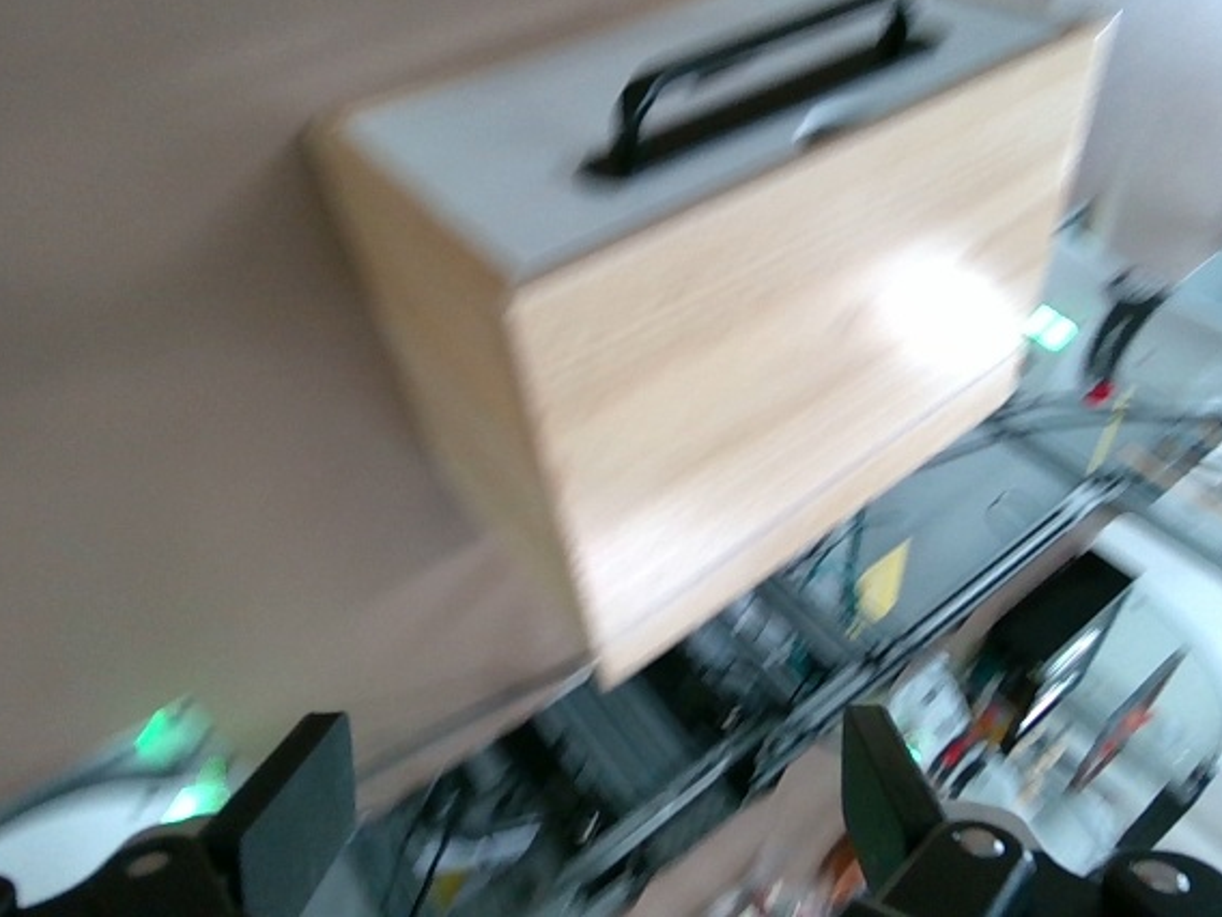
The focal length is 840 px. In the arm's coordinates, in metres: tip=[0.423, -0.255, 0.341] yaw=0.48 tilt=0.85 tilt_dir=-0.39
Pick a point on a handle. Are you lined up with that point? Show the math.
Handle: pixel (635, 151)
Spot straight below the gripper: (175, 160)
Offset right in the picture: about 0.160 m
Offset up in the picture: about 0.006 m
Picture right, in the arm's axes = (cos(yaw), sin(yaw)) = (cos(0.48), sin(0.48)) = (0.887, 0.462)
Picture up, in the arm's axes = (-sin(yaw), cos(yaw)) = (-0.462, 0.887)
Move = offset right * picture right + offset up * picture up = 0.160 * (0.887, 0.462) + 0.006 * (-0.462, 0.887) = (0.139, 0.079) m
New position = tip + move = (0.423, -0.255) + (0.139, 0.079) = (0.562, -0.176) m
Length of the move = sqrt(0.139^2 + 0.079^2) = 0.160 m
Lined up (within 0.02 m)? 0.160 >= 0.02, so no
